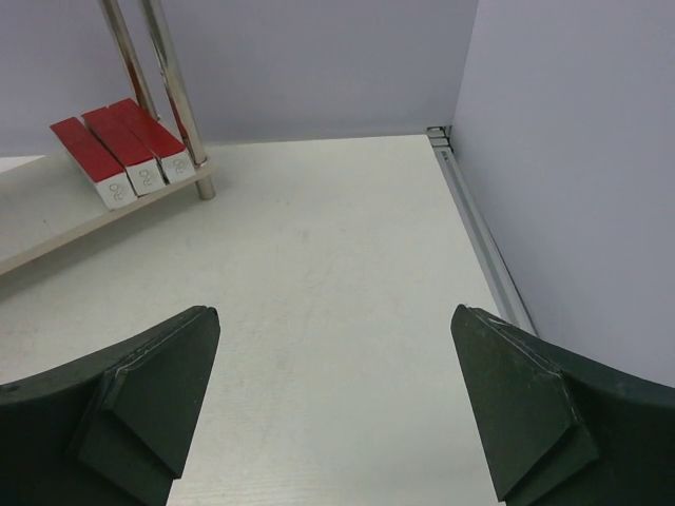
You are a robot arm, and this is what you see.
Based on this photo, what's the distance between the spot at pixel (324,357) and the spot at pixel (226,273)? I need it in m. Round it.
0.18

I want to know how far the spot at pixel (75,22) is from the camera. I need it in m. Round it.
0.62

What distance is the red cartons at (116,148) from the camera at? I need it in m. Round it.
0.55

